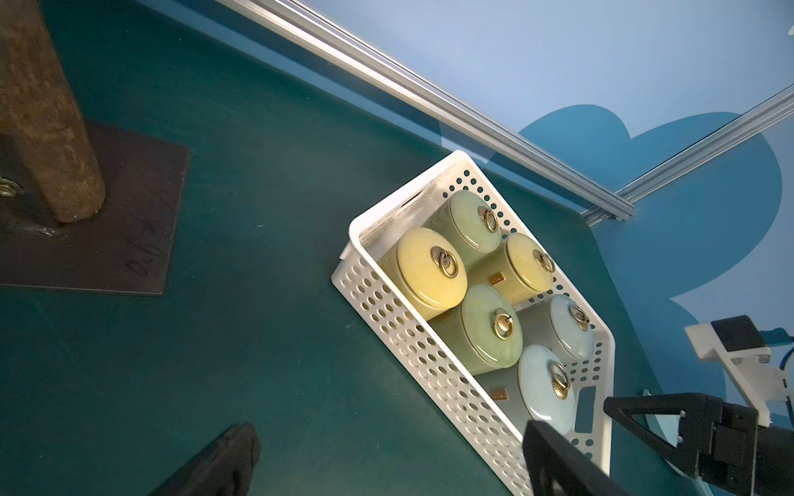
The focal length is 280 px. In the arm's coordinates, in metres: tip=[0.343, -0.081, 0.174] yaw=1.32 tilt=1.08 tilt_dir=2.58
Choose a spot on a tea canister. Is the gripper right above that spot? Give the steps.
Tea canister: at (464, 221)
Going straight down, the gripper lands at: (288, 436)
Offset right in the image ≈ 0.128 m
Offset up in the image ≈ 0.185 m
Image right, in the arm's axes = (cos(yaw), sin(yaw)) = (cos(1.32), sin(1.32)) = (0.248, 0.969)
Image up, in the arm's axes = (-sin(yaw), cos(yaw)) = (-0.969, 0.248)
Move = offset right × image right + offset up × image up = 0.128 × (0.248, 0.969) + 0.185 × (-0.969, 0.248) = (-0.148, 0.170) m
Goal = tip + move = (0.343, -0.081) + (-0.148, 0.170) = (0.195, 0.089) m
Distance to move = √((-0.148)² + 0.170²) = 0.225 m
Lined up (within 0.02 m)? 0.225 ≥ 0.02, so no
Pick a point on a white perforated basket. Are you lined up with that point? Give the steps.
White perforated basket: at (475, 408)
Going straight down, the gripper lands at: (288, 436)
Offset right in the image ≈ 0.152 m
Offset up in the image ≈ 0.020 m
Image right, in the arm's axes = (cos(yaw), sin(yaw)) = (cos(1.32), sin(1.32)) = (0.248, 0.969)
Image up, in the arm's axes = (-sin(yaw), cos(yaw)) = (-0.969, 0.248)
Move = offset right × image right + offset up × image up = 0.152 × (0.248, 0.969) + 0.020 × (-0.969, 0.248) = (0.018, 0.152) m
Goal = tip + move = (0.343, -0.081) + (0.018, 0.152) = (0.361, 0.071) m
Distance to move = √(0.018² + 0.152²) = 0.153 m
Lined up (within 0.02 m)? 0.153 ≥ 0.02, so no
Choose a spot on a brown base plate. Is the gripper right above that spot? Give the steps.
Brown base plate: at (108, 253)
Going straight down, the gripper lands at: (288, 436)
Offset right in the image ≈ -0.147 m
Offset up in the image ≈ 0.105 m
Image right, in the arm's axes = (cos(yaw), sin(yaw)) = (cos(1.32), sin(1.32)) = (0.248, 0.969)
Image up, in the arm's axes = (-sin(yaw), cos(yaw)) = (-0.969, 0.248)
Move = offset right × image right + offset up × image up = -0.147 × (0.248, 0.969) + 0.105 × (-0.969, 0.248) = (-0.138, -0.116) m
Goal = tip + move = (0.343, -0.081) + (-0.138, -0.116) = (0.205, -0.197) m
Distance to move = √((-0.138)² + (-0.116)²) = 0.180 m
Lined up (within 0.02 m)? 0.180 ≥ 0.02, so no
